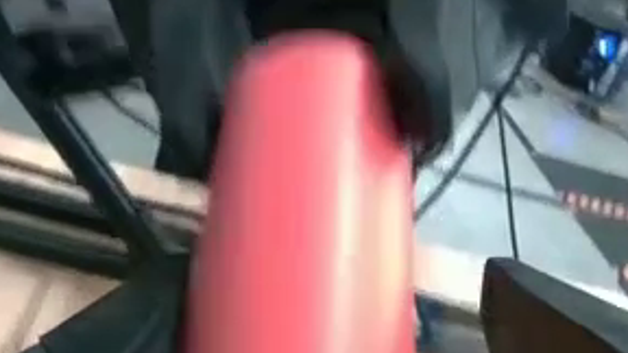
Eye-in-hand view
Q: Which is the far one, the spot at (397, 94) or the spot at (565, 221)?
A: The spot at (565, 221).
Q: Which is the far one, the spot at (57, 136) or the spot at (504, 57)?
A: The spot at (57, 136).
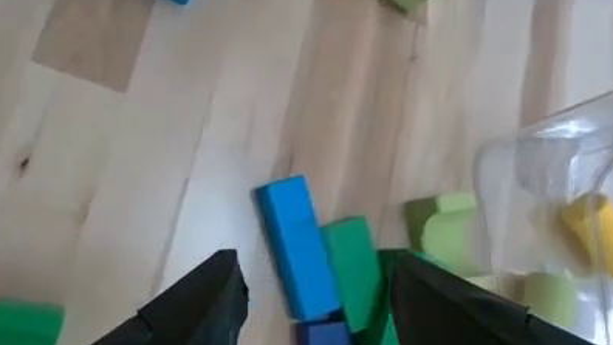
Q: Which is the far one, the spot at (59, 146) or the spot at (327, 153)?
A: The spot at (327, 153).
Q: Which is the far one, the spot at (547, 269) or the spot at (395, 226)?
A: The spot at (547, 269).
